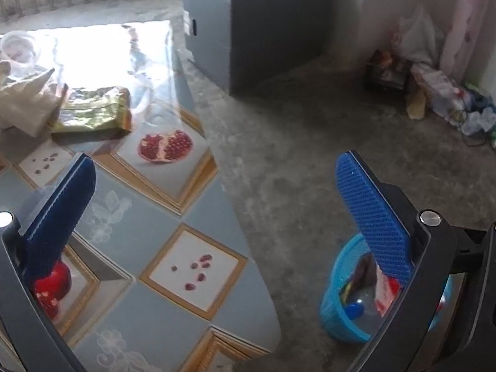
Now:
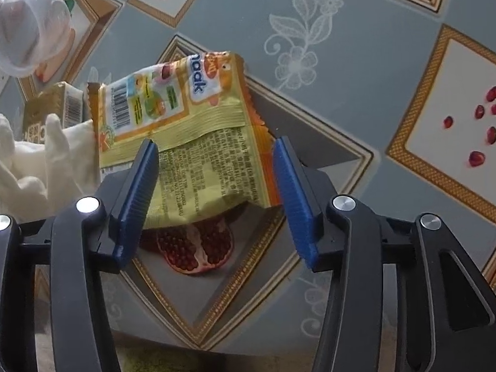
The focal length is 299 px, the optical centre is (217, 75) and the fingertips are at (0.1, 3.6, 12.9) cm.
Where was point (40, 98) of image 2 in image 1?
out of view
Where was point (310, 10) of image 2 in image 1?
[114, 205]
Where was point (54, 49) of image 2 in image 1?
out of view
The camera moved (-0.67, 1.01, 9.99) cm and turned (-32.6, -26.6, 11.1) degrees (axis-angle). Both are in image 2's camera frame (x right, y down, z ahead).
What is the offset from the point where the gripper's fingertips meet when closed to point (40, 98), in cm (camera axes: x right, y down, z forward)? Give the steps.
Match in image 1: out of view, so can't triangulate
Depth by eye ≈ 19.8 cm
Right of the camera ≈ -13.4 cm
Down from the camera ≈ 1.7 cm
From the fingertips = (right, down, depth) − fingertips = (-13.4, 1.7, 19.8) − (0.1, 3.6, 12.9) = (-13.5, -1.9, 6.9) cm
Between the fingers? no
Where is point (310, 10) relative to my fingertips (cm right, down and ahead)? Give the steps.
Match in image 1: (114, 205)
Lens distortion: too large to triangulate
Depth by eye ≈ 15.6 cm
Right of the camera ≈ 5.1 cm
Down from the camera ≈ -3.6 cm
From the fingertips = (right, down, depth) − fingertips = (5.1, -3.6, 15.6) − (0.1, 3.6, 12.9) = (5.0, -7.2, 2.7) cm
Between the fingers? no
